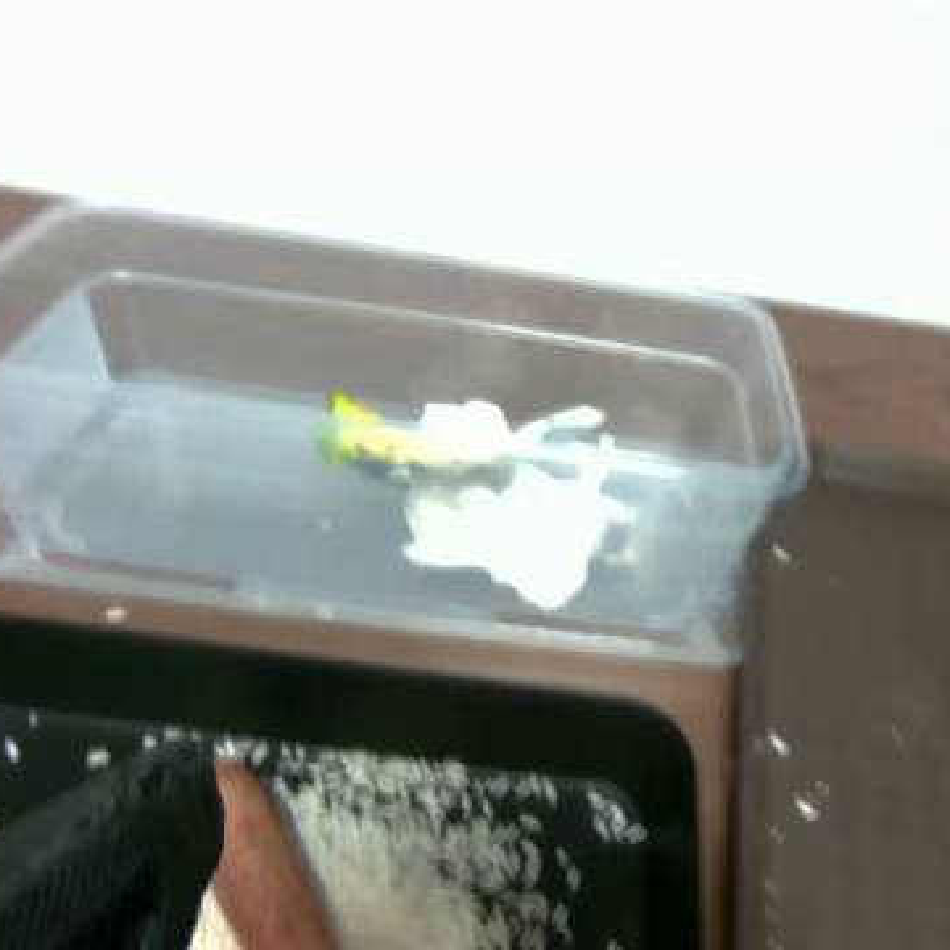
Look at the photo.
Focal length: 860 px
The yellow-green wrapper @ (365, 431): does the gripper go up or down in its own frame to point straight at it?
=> Down.
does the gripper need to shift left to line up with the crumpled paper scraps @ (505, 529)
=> Yes.
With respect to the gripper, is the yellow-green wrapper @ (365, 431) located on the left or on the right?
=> Left.
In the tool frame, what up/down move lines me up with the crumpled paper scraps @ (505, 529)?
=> Down by 9.3 centimeters.
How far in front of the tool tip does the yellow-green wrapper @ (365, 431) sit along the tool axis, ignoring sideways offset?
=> About 20.1 centimeters.
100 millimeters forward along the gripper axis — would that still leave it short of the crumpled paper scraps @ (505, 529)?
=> Yes.
